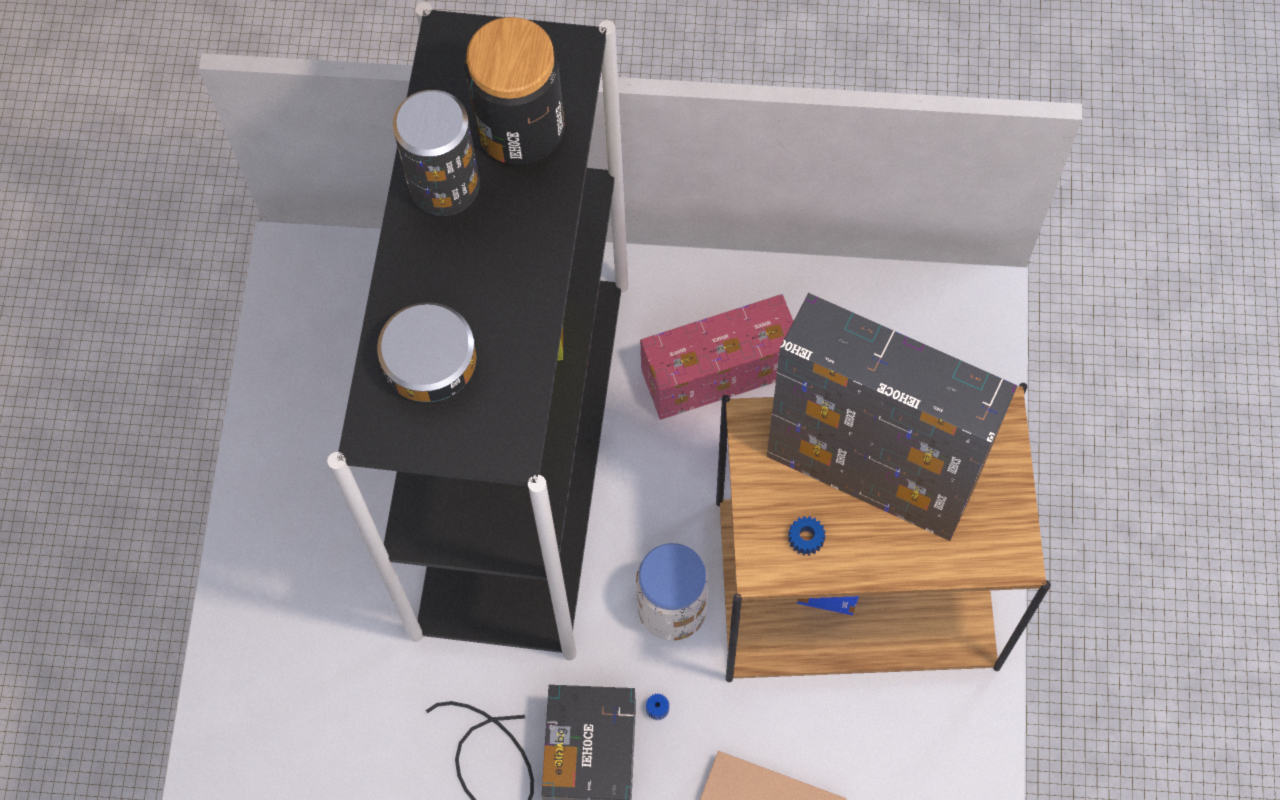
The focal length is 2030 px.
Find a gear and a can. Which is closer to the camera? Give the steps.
Gear: at (656, 710), depth ≈ 227.1 cm
Can: at (436, 152), depth ≈ 175.8 cm
Compare the depths: 175.8 < 227.1
Closer: can
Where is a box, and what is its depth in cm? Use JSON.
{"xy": [715, 356], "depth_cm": 234.9}
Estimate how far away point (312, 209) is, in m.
2.575
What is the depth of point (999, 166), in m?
2.336
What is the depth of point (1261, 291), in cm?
332.8
